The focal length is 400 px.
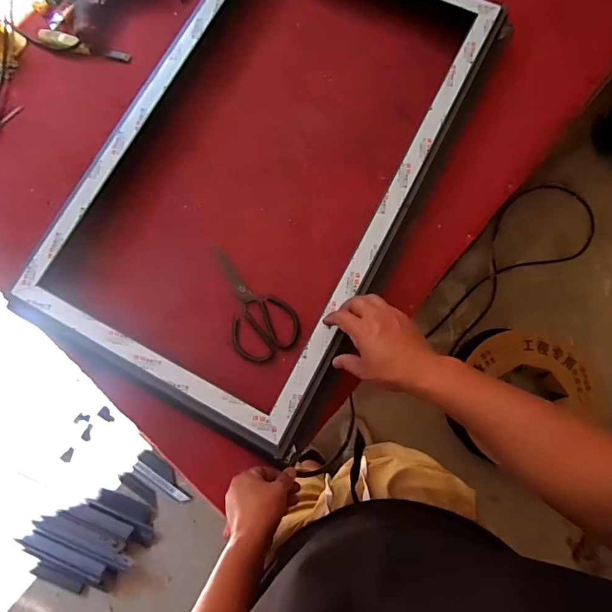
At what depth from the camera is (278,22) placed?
77.9 centimetres

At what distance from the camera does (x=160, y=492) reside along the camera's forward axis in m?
1.445

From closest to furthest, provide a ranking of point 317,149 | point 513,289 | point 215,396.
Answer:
point 215,396 → point 317,149 → point 513,289

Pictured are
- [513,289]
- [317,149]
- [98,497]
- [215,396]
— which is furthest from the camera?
[513,289]

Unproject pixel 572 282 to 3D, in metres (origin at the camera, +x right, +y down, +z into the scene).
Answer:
(1.063, -0.097, 1.601)

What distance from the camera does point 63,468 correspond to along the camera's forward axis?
4.939 ft

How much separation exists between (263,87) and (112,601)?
1655 mm

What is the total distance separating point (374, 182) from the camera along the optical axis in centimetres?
74.3

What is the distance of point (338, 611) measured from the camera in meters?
0.324

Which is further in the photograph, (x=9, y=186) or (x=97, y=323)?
(x=9, y=186)

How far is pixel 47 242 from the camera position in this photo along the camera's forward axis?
693 millimetres

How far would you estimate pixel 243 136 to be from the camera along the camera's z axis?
0.773m

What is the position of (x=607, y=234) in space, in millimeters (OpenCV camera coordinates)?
(1224, -291, 1626)

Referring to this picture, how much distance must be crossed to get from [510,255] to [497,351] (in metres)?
0.451

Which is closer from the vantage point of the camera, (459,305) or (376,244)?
(376,244)

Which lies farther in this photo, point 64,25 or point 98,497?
point 98,497

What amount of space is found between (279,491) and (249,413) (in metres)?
0.117

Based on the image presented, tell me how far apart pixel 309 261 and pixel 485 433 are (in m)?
0.406

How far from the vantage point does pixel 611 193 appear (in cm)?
166.3

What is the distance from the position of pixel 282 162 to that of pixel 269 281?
235 millimetres

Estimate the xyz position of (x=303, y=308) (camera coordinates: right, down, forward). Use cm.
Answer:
(-0.5, 0.3, 71.0)

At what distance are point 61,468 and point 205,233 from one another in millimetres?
1254

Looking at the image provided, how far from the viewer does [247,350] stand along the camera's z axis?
70.4cm
